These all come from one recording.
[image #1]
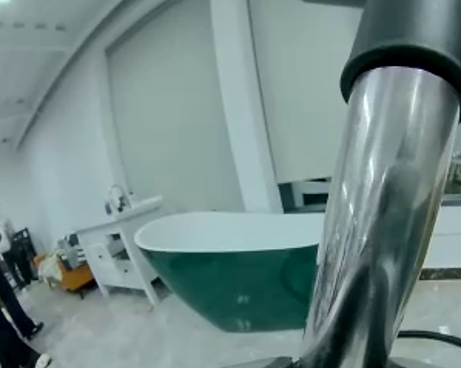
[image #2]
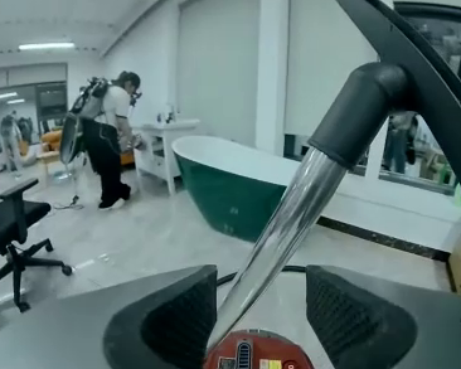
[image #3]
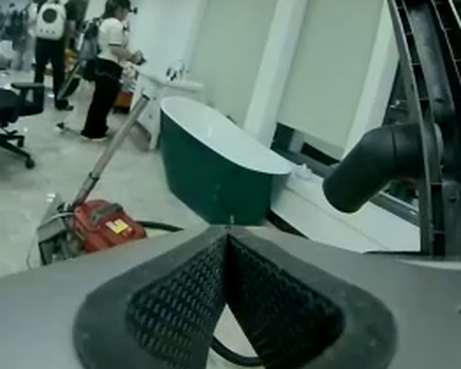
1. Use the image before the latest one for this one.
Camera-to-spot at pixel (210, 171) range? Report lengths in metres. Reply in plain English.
Estimated at 1.23 meters.
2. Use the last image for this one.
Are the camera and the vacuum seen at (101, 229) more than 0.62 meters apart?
Yes.
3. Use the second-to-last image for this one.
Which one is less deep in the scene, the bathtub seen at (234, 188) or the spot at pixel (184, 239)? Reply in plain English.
Closer: the bathtub seen at (234, 188)
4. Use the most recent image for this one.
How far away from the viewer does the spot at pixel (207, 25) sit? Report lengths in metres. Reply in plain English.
Roughly 2.99 meters.
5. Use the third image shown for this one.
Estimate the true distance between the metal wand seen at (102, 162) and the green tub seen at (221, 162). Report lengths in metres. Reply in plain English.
Close to 0.92 meters.
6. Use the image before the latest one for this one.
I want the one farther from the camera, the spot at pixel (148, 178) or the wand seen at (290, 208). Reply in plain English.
The spot at pixel (148, 178) is the farther one.
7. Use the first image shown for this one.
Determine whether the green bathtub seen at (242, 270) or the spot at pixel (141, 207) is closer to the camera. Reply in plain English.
The green bathtub seen at (242, 270), it seems.
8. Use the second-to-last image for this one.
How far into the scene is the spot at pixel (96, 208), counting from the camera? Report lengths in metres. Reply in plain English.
Depth: 1.83 meters.
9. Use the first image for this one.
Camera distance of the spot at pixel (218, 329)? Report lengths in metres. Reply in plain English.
It's about 1.30 meters away.
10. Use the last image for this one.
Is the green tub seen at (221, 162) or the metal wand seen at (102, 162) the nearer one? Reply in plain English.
It looks like the metal wand is nearer.
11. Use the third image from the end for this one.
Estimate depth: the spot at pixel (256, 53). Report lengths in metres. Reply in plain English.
1.70 meters.
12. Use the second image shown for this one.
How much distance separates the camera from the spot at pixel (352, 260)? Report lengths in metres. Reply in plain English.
About 1.10 meters from the camera.
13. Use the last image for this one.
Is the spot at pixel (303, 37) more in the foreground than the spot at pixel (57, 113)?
Yes.
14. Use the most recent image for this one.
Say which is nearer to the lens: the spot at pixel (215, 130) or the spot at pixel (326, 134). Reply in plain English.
The spot at pixel (326, 134) is in front.
